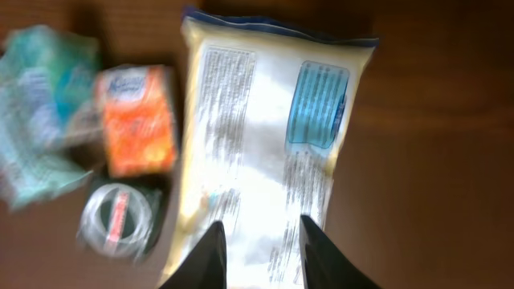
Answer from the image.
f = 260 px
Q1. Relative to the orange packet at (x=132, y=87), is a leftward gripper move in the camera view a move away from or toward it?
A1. toward

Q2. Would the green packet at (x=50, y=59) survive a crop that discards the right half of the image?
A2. yes

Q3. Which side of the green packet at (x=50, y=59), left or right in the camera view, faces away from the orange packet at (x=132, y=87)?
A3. left

